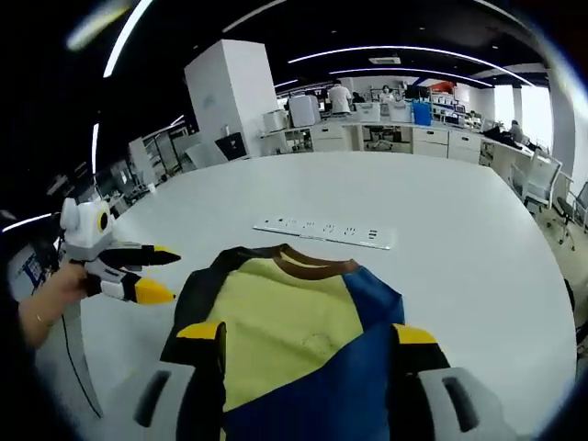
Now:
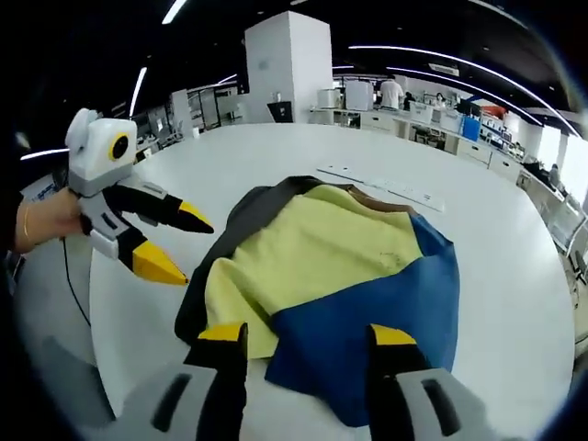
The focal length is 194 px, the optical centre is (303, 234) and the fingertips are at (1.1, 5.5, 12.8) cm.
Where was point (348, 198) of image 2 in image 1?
[276, 271]
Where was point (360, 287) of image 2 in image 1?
[290, 386]
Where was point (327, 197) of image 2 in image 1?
[258, 272]
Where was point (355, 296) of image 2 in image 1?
[286, 396]
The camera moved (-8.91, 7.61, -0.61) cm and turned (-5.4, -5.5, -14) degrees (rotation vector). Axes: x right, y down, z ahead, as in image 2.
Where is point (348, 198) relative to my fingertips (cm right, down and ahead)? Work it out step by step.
In image 1: (276, 271)
Lens distortion: small
Corrected for the turn = (276, 271) rotated by (5.4, 5.5, 14) degrees = (289, 247)
Shift in x = 289 − 348 = -59 px
Pixels from centre = 289 − 303 = -14 px
Depth = (focal length × move right − pixels from centre × move ahead) ÷ shift = (194 × (-8.91) − (-14) × (-0.61)) ÷ (-59) = (-1728.54 − 8.54) ÷ (-59) = -1737.08 ÷ (-59) = 29.4 cm
Right of the camera ≈ 7.1 cm
Down from the camera ≈ -5.7 cm
From the fingertips = (right, down, depth) − fingertips = (7.1, -5.7, 29.4) − (1.1, 5.5, 12.8) = (6.0, -11.2, 16.6) cm
Would closing now pinch that exact spot? no
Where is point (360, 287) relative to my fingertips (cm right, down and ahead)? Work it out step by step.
In image 1: (290, 386)
Lens distortion: too large to triangulate
Estimated depth ≈ 15.3 cm
Right of the camera ≈ 4.8 cm
Down from the camera ≈ 4.4 cm
From the fingertips = (right, down, depth) − fingertips = (4.8, 4.4, 15.3) − (1.1, 5.5, 12.8) = (3.7, -1.1, 2.5) cm
Would closing now pinch that exact spot? no
